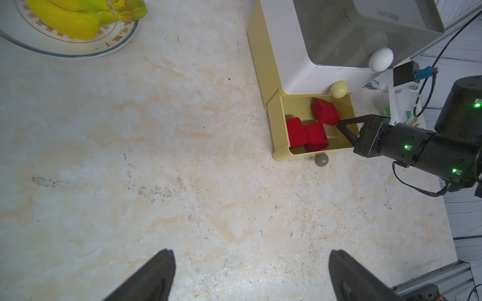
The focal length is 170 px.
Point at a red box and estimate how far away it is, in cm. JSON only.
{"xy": [323, 110], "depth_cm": 36.4}
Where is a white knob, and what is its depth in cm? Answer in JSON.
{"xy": [380, 60], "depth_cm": 23.6}
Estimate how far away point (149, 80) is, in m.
0.29
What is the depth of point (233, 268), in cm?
28.6
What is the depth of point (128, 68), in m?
0.28
